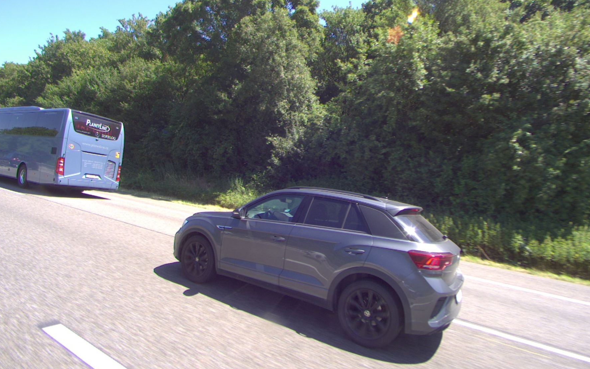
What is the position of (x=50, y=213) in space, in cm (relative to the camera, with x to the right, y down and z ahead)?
(-668, 76, 900)

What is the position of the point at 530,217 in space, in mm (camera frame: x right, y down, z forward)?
(9202, 1226, 12601)

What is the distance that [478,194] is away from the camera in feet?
44.8

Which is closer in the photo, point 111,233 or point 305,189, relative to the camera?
point 111,233

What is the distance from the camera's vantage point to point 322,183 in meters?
18.3

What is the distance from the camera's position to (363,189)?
57.2 ft

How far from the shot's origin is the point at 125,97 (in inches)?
1092

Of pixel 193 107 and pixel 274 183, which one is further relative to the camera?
pixel 193 107

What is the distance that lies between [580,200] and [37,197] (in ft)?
65.2

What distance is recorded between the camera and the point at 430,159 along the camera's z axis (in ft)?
52.8

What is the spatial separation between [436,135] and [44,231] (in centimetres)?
1524

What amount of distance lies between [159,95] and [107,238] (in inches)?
949

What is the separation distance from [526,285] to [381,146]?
9.96m

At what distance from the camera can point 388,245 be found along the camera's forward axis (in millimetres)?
3345

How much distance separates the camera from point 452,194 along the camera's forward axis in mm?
15406

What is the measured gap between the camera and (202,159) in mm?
24246

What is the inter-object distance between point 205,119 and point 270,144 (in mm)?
5947

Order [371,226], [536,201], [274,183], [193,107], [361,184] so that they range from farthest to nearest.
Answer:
1. [193,107]
2. [274,183]
3. [361,184]
4. [536,201]
5. [371,226]

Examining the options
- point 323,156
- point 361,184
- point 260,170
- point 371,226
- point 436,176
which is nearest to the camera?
point 371,226

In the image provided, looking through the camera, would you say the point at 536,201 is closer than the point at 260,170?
Yes

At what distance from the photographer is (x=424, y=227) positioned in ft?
10.8

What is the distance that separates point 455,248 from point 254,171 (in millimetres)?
19595

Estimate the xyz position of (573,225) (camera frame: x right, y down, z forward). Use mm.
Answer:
(10437, 1485, 12058)
